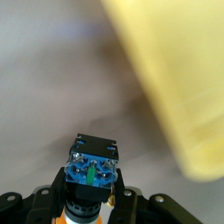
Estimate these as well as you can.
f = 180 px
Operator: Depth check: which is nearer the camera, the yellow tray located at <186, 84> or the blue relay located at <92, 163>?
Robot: the blue relay
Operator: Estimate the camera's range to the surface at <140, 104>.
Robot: 18.1 centimetres
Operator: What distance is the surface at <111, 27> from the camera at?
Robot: 15.3 centimetres
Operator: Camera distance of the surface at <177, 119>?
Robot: 17.5 centimetres
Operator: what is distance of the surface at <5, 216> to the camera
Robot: 9.5 centimetres
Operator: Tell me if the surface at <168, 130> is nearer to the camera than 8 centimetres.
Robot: no
